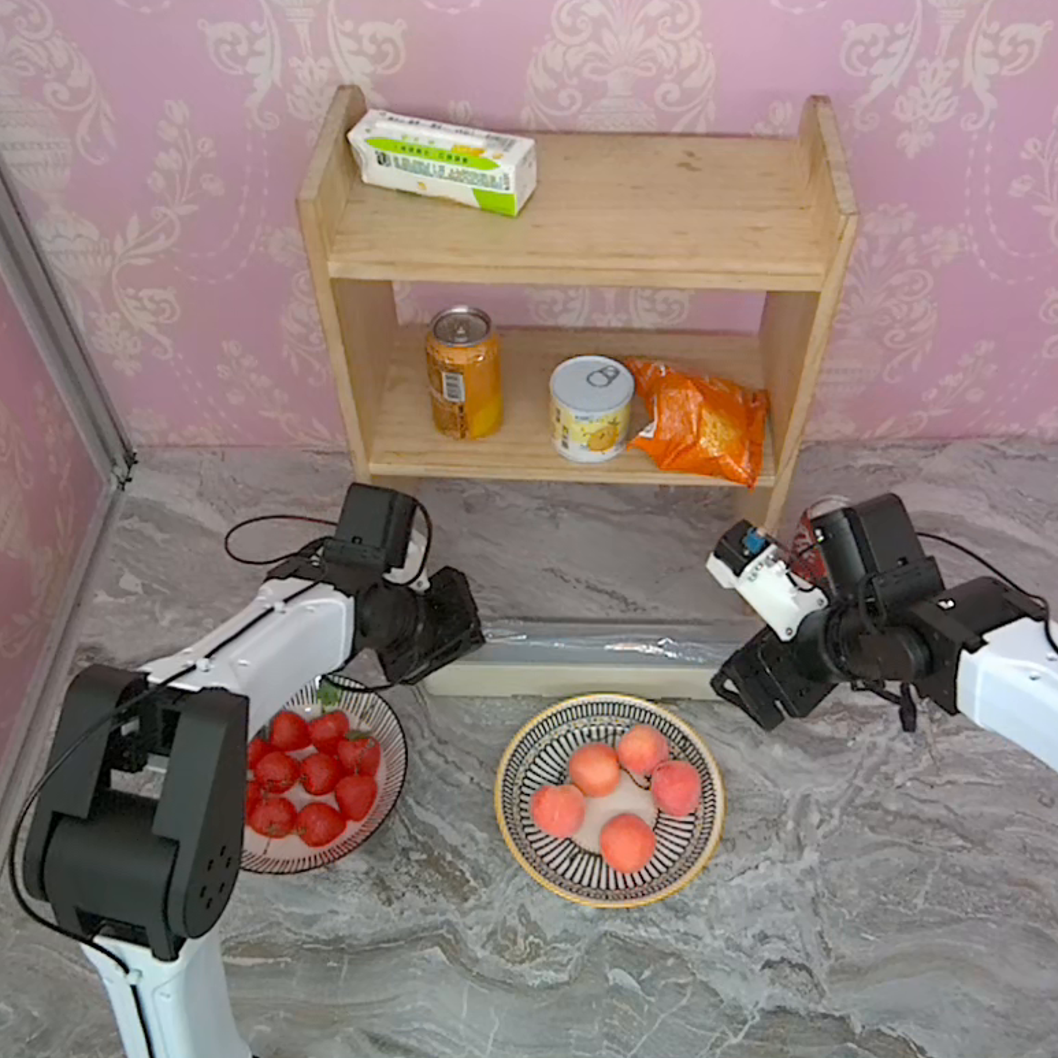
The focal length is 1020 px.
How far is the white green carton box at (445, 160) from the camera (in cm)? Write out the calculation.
Physical span ≈ 15.5 cm
Edges: (349, 140), (541, 179)
Apparent span = √((541 - 349)² + (179 - 140)²) = 196 px
Distance = focal length × physical span / apparent span = 1020 × 15.5 / 196 = 80.7 cm
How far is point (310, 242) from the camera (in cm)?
74.5
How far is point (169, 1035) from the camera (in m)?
0.58
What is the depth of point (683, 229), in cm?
78.9
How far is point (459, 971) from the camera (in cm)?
85.1
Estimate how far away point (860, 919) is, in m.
0.88
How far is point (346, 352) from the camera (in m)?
0.83
